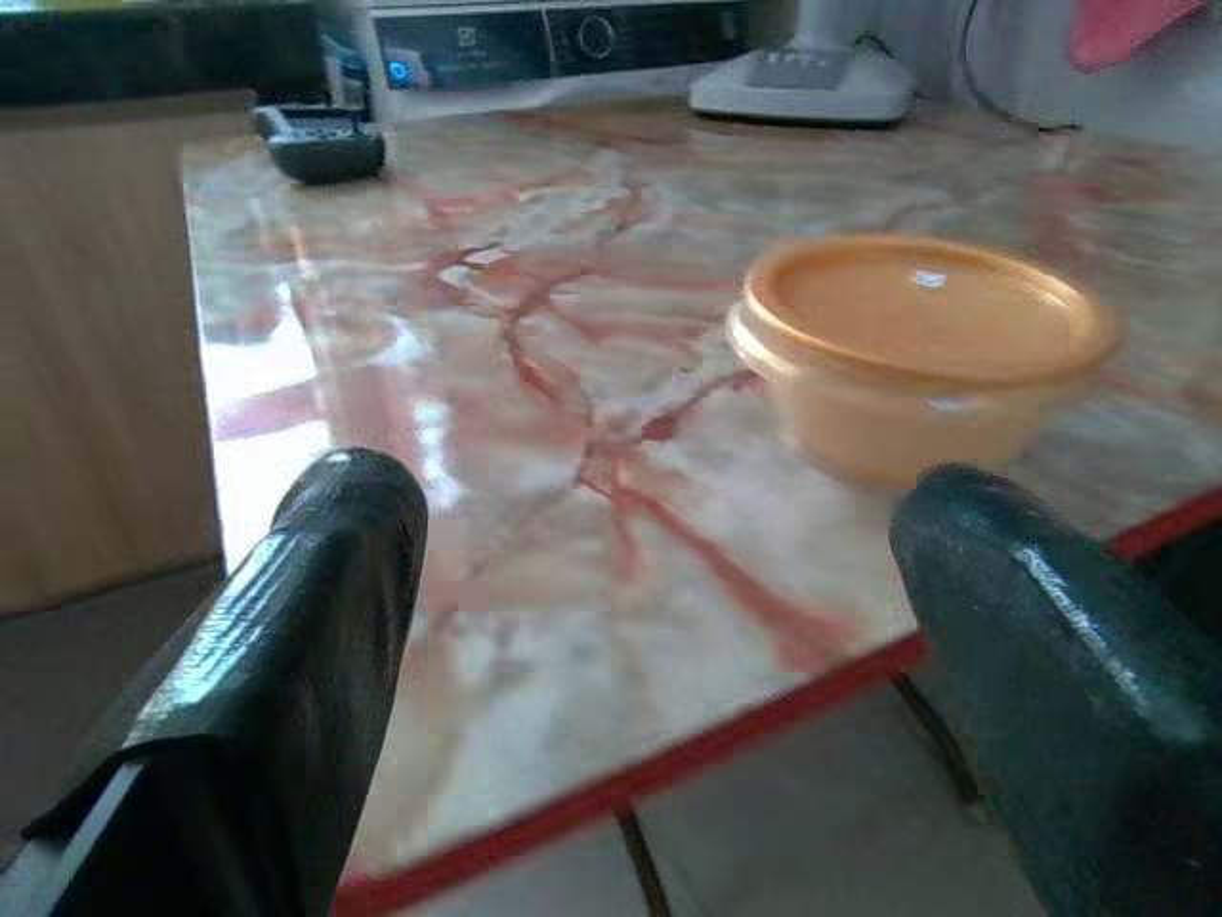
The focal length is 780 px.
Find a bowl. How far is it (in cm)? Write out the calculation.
Pixel: (863, 371)
Opposite edges: (743, 361), (1104, 361)
Span in the image = 1104 - 743 = 361 px
True span ≈ 10.5 cm
Depth = focal length · true span / span in the image = 780 · 10.5 / 361 = 22.7 cm
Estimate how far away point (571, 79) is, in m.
1.025
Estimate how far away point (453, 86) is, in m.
0.965
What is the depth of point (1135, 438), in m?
0.292
